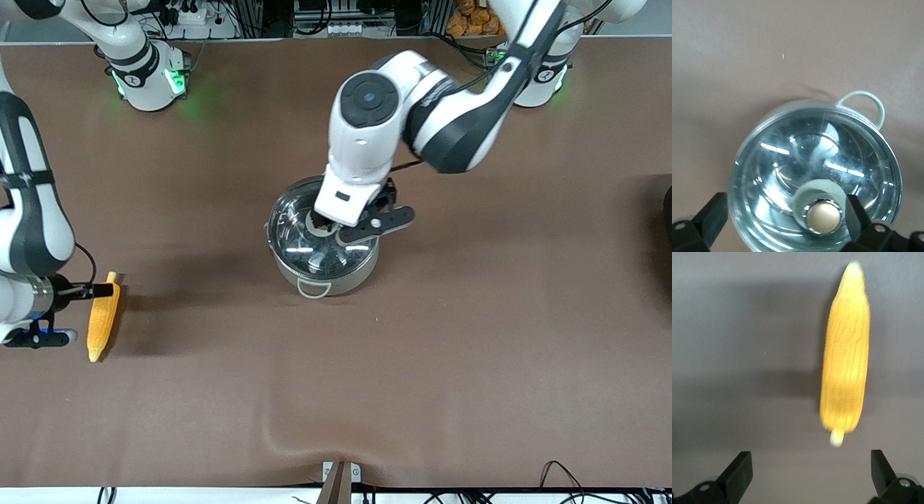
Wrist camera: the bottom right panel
Question: Figure out whether the pale stub located at (837,436) lies left or right of the hand. Tell me briefly.
Answer: The pale stub located at (837,436) is positioned to the gripper's right.

Question: how far away is the pale stub located at (837,436) from the camera in this shot
Tell me briefly.
Answer: The pale stub located at (837,436) is at a depth of 25.1 cm.

